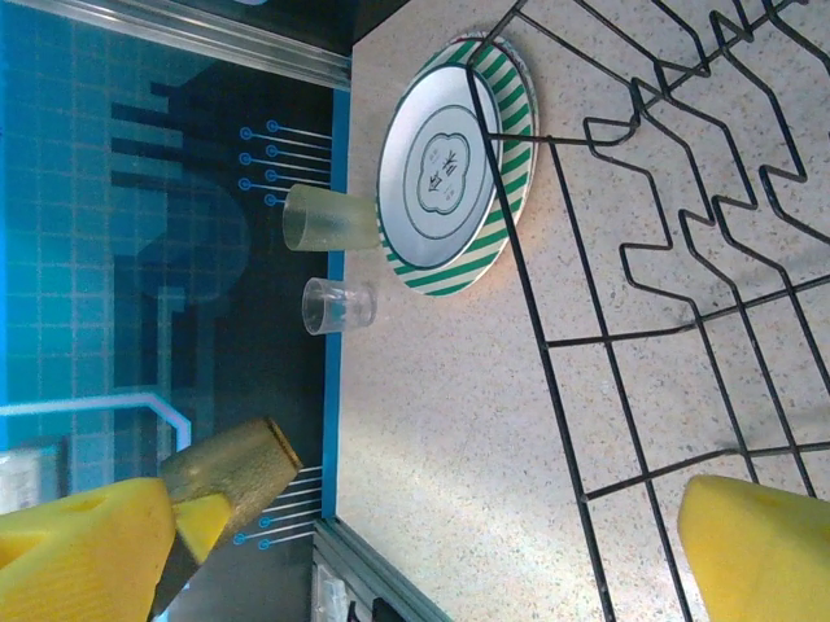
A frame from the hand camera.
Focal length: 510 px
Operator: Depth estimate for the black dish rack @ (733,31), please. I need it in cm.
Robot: I'd say 30.7 centimetres.
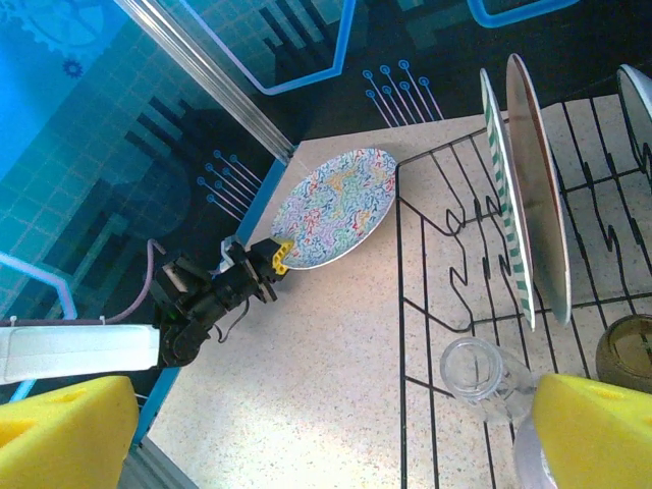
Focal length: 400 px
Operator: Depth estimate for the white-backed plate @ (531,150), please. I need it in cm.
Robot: I'd say 30.9 centimetres.
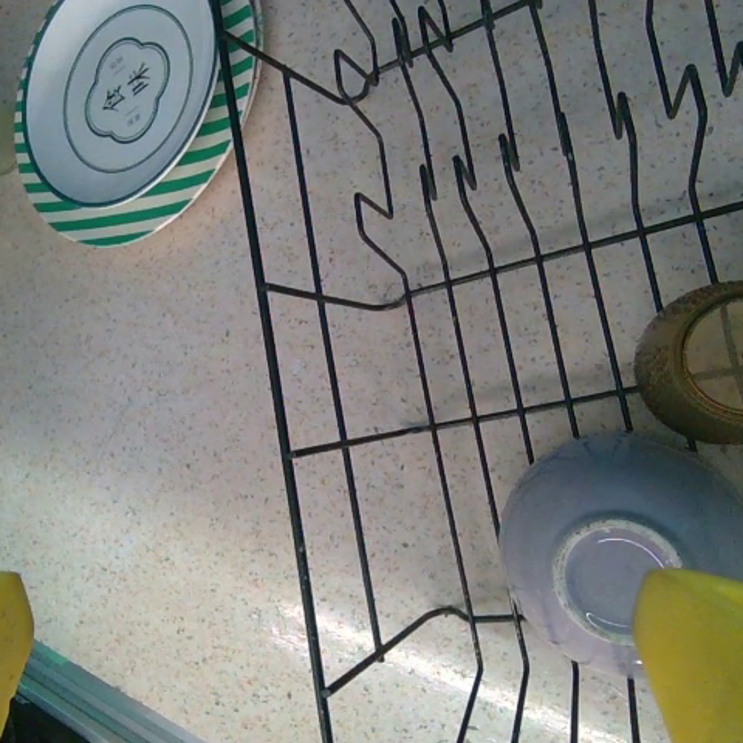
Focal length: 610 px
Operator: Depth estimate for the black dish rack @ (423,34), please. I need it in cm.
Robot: I'd say 34.5 centimetres.
